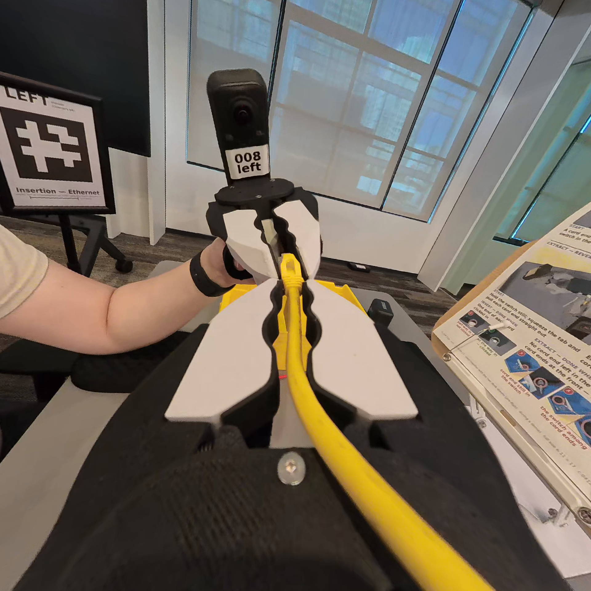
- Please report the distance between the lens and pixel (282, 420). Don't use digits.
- Fifteen inches.
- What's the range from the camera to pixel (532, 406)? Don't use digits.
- Eleven inches.
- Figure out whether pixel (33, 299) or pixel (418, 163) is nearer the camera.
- Pixel (33, 299).
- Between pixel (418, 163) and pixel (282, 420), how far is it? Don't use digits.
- One hundred thirty-three inches.
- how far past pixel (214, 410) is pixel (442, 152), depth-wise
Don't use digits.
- One hundred ten inches.
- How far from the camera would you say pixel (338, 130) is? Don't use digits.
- One hundred two inches.
